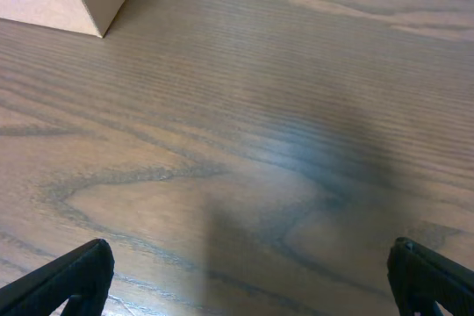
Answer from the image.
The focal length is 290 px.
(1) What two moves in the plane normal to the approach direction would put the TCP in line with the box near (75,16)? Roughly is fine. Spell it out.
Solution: One hundred thirty-six millimetres left / eighty millimetres up
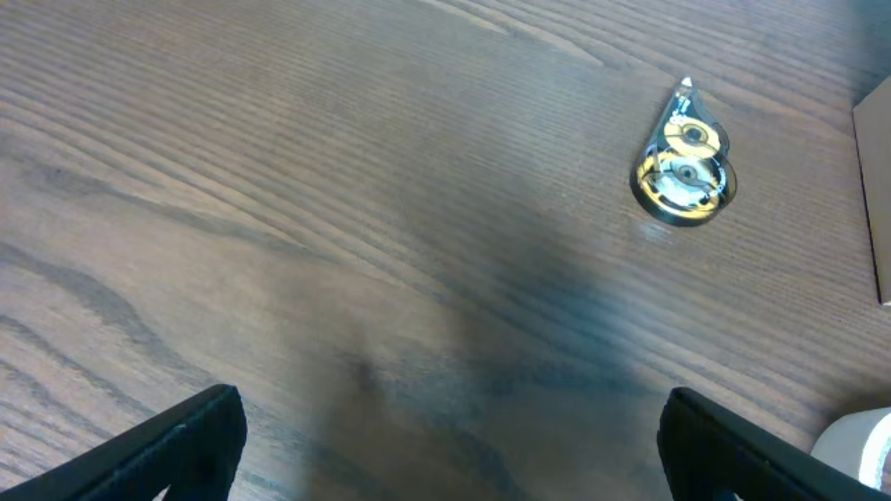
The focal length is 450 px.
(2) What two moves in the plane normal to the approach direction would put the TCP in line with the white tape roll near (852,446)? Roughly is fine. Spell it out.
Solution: One hundred forty-one millimetres right / fifty-seven millimetres down
